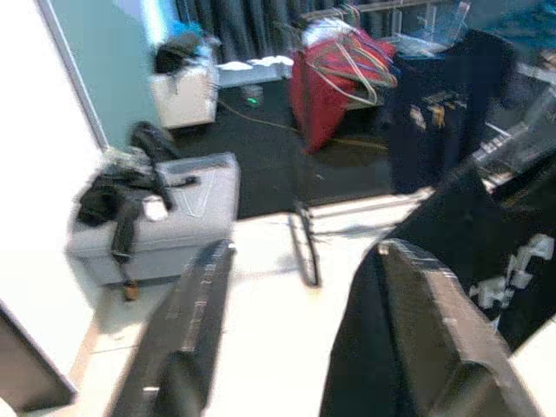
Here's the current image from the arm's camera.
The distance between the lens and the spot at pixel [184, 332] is 6.9 centimetres.
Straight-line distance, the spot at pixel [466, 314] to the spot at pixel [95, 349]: 124.0 centimetres.
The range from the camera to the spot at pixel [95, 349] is 108.1 centimetres.
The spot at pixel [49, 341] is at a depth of 92.4 centimetres.
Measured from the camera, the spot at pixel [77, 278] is 107.3 centimetres away.
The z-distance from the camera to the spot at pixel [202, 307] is 7.5 centimetres.
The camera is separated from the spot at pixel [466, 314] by 7.5 centimetres.
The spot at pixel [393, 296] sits 10.1 centimetres from the camera.
